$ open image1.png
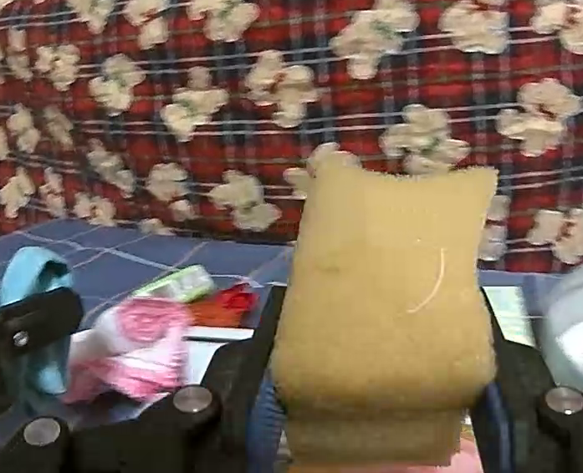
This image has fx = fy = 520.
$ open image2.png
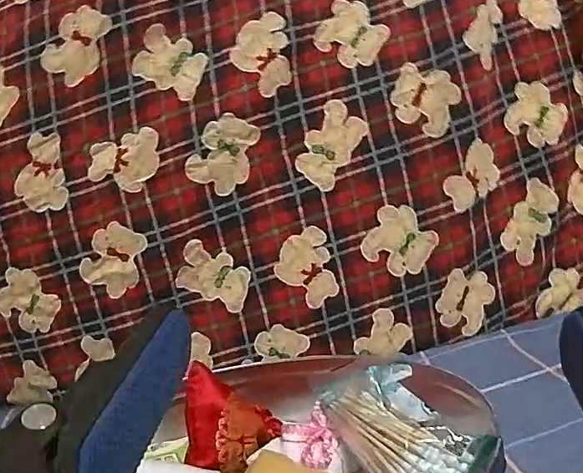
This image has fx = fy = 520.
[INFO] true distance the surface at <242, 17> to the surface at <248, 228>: 206 millimeters
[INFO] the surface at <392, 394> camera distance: 289 millimeters
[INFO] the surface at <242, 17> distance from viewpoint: 468 millimeters
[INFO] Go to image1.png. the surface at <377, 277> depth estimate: 94 millimeters
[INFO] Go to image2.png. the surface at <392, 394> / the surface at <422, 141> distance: 284 millimeters
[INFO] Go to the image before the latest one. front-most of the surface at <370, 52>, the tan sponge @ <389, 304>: The tan sponge @ <389, 304>
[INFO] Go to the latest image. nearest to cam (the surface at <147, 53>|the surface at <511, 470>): The surface at <511, 470>
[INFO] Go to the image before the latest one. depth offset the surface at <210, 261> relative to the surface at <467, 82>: 101 millimeters
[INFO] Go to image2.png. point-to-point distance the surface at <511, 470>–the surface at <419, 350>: 241 millimeters
